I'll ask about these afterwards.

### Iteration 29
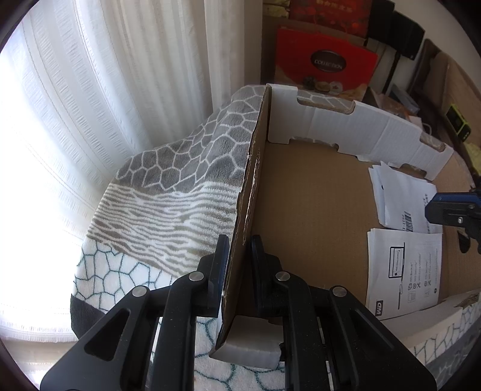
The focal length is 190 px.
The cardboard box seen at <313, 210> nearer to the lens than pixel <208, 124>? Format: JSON {"value": true}
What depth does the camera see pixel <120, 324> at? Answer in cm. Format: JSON {"value_cm": 4.8}
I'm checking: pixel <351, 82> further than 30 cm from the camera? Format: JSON {"value": true}
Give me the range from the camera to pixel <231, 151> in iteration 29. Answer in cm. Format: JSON {"value_cm": 18.2}

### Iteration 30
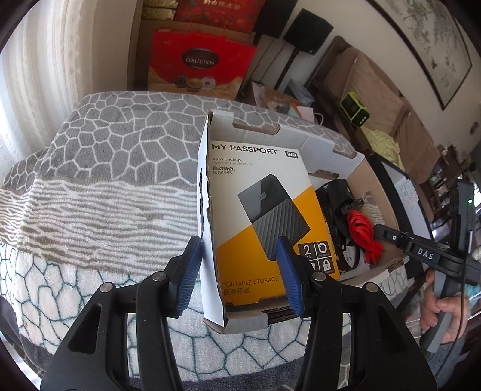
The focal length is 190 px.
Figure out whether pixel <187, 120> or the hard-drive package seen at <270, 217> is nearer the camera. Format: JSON {"value": "hard-drive package seen at <270, 217>"}
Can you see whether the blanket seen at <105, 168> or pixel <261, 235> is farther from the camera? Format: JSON {"value": "blanket seen at <105, 168>"}
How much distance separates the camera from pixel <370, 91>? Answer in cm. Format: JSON {"value_cm": 71.6}
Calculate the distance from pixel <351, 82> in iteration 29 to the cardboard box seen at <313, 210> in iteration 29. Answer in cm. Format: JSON {"value_cm": 57.6}
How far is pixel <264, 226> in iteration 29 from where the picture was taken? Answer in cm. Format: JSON {"value_cm": 13.8}
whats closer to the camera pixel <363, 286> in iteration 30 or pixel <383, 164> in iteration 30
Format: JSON {"value": "pixel <363, 286> in iteration 30"}
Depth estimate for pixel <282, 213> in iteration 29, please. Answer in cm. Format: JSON {"value_cm": 14.2}
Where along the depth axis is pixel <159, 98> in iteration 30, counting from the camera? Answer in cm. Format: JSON {"value_cm": 24.8}
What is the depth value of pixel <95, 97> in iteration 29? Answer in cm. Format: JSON {"value_cm": 16.2}
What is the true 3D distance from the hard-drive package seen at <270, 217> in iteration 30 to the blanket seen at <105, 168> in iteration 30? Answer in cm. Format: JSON {"value_cm": 17.5}
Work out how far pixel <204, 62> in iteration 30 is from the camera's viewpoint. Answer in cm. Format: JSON {"value_cm": 47.6}
